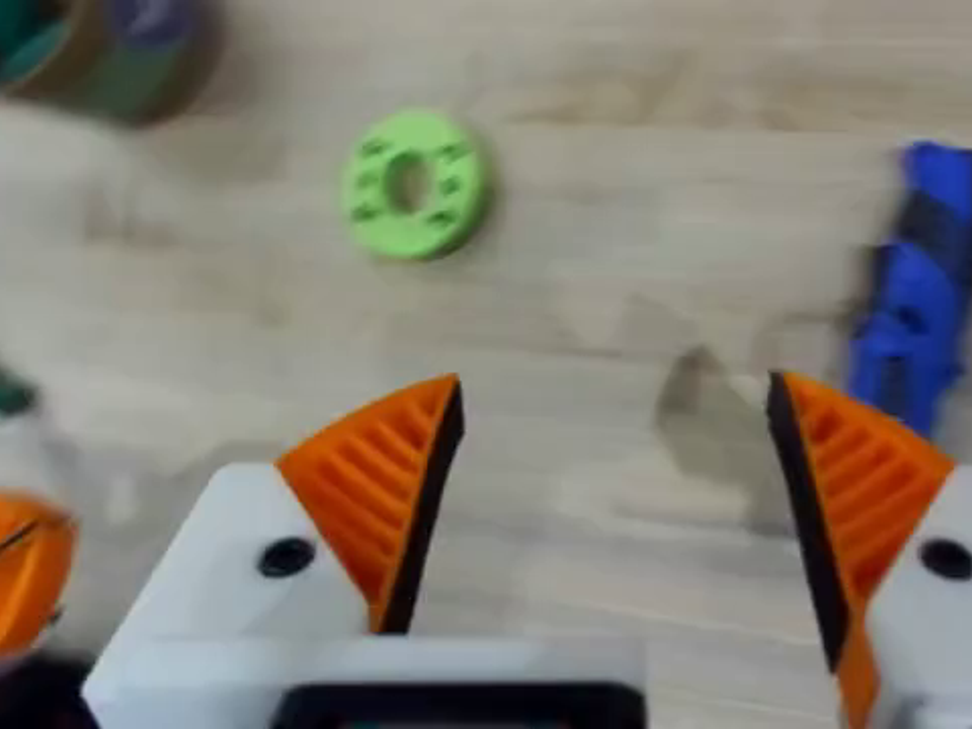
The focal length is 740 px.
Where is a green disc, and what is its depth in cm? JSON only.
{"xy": [416, 171], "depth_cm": 46.7}
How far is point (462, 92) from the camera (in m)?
0.461
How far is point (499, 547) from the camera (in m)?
0.455
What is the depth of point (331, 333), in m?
0.483
